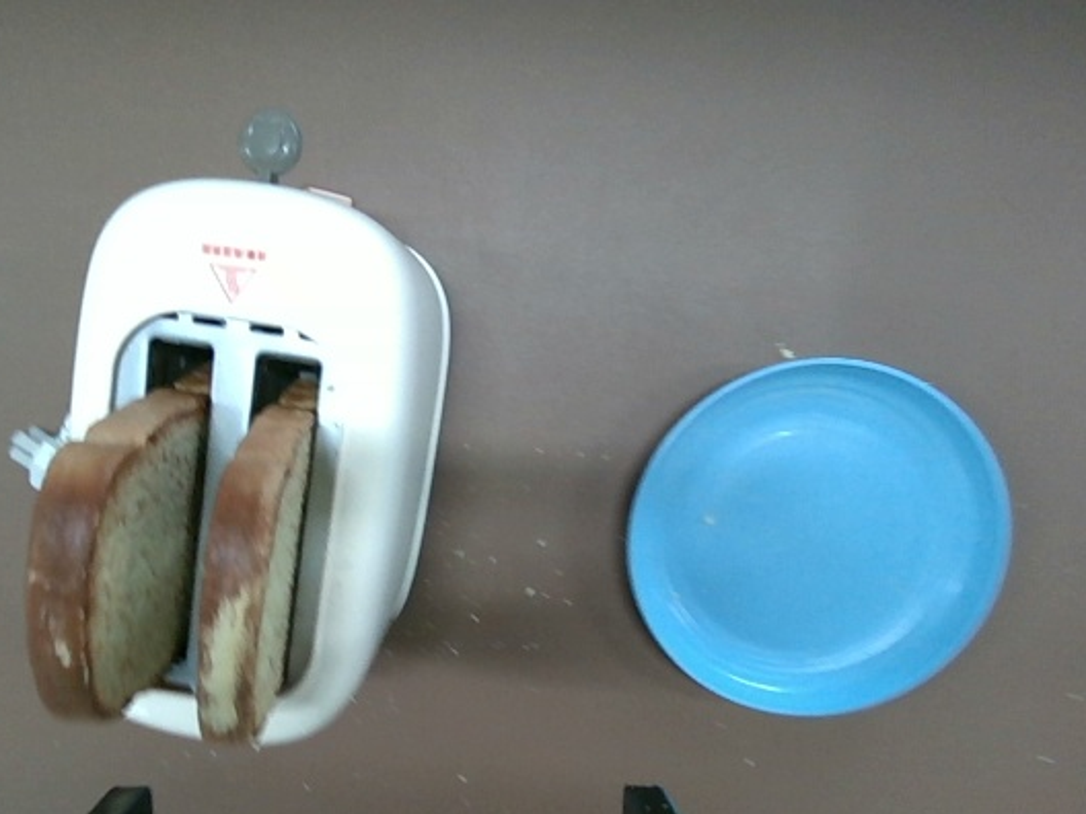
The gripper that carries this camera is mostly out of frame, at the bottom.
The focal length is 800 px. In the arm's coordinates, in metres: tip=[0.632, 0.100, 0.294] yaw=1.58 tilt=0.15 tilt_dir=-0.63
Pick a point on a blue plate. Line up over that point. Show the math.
Blue plate: pixel (819, 543)
Where the gripper would land: (470, 501)
Gap right in the image ≈ 0.196 m
Gap up in the image ≈ -0.024 m
Image right, in the arm's axes = (cos(yaw), sin(yaw)) = (cos(1.58), sin(1.58)) = (-0.009, 1.000)
Image up, in the arm's axes = (-sin(yaw), cos(yaw)) = (-1.000, -0.009)
Move = gap right · image right + gap up · image up = 0.196 · (-0.009, 1.000) + (-0.024) · (-1.000, -0.009) = (0.022, 0.196) m
Target = tip + move = (0.632, 0.100) + (0.022, 0.196) = (0.654, 0.296) m
Distance to move = √(0.022² + 0.196²) = 0.197 m
Lined up to begin with (within 0.02 m)? 0.197 ≥ 0.02, so no
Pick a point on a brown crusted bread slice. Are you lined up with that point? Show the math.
Brown crusted bread slice: pixel (254, 539)
Where the gripper would land: (470, 501)
Gap right in the image ≈ -0.050 m
Gap up in the image ≈ 0.037 m (measured in the arm's xy plane; from this camera angle, the point appears below the landing spot)
Image right, in the arm's axes = (cos(yaw), sin(yaw)) = (cos(1.58), sin(1.58)) = (-0.009, 1.000)
Image up, in the arm's axes = (-sin(yaw), cos(yaw)) = (-1.000, -0.009)
Move = gap right · image right + gap up · image up = -0.050 · (-0.009, 1.000) + 0.037 · (-1.000, -0.009) = (-0.037, -0.050) m
Target = tip + move = (0.632, 0.100) + (-0.037, -0.050) = (0.595, 0.050) m
Distance to move = √((-0.037)² + (-0.050)²) = 0.062 m
Lined up (within 0.02 m)? 0.062 ≥ 0.02, so no
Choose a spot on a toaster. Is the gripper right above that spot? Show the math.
Toaster: pixel (272, 282)
Where the gripper would land: (470, 501)
Gap right in the image ≈ -0.062 m
Gap up in the image ≈ 0.114 m
Image right, in the arm's axes = (cos(yaw), sin(yaw)) = (cos(1.58), sin(1.58)) = (-0.009, 1.000)
Image up, in the arm's axes = (-sin(yaw), cos(yaw)) = (-1.000, -0.009)
Move = gap right · image right + gap up · image up = -0.062 · (-0.009, 1.000) + 0.114 · (-1.000, -0.009) = (-0.113, -0.063) m
Target = tip + move = (0.632, 0.100) + (-0.113, -0.063) = (0.519, 0.037) m
Distance to move = √((-0.113)² + (-0.063)²) = 0.129 m
Lined up (within 0.02 m)? 0.129 ≥ 0.02, so no
